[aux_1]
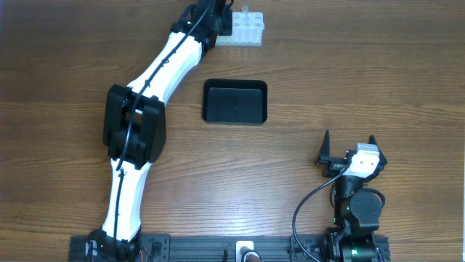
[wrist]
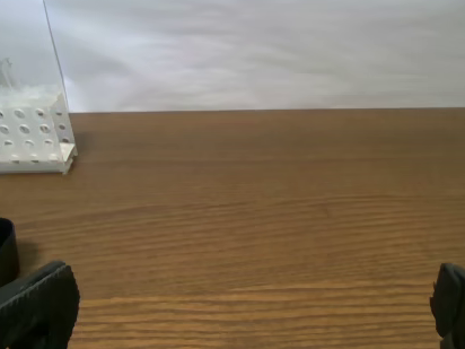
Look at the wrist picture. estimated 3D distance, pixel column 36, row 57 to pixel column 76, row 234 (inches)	13.4
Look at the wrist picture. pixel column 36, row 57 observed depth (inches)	22.4
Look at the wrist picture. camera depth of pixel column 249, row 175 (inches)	18.1
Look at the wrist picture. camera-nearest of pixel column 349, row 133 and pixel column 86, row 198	pixel column 86, row 198
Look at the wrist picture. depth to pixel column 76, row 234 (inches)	14.5
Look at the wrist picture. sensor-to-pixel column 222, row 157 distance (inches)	19.5
